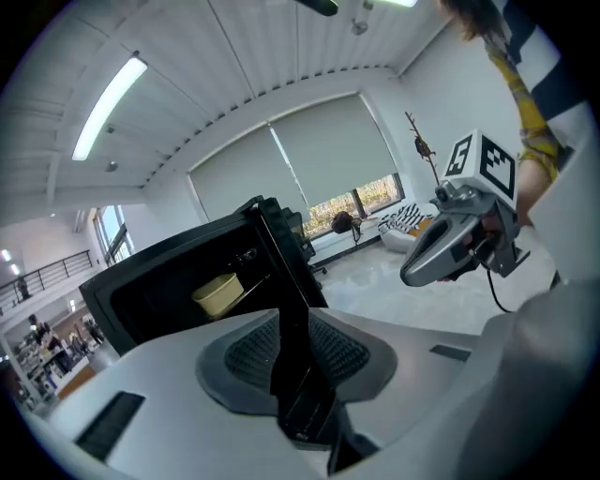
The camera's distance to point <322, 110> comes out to 6.1 feet.
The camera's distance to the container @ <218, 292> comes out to 0.8 feet.
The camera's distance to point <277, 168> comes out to 6.9 feet.
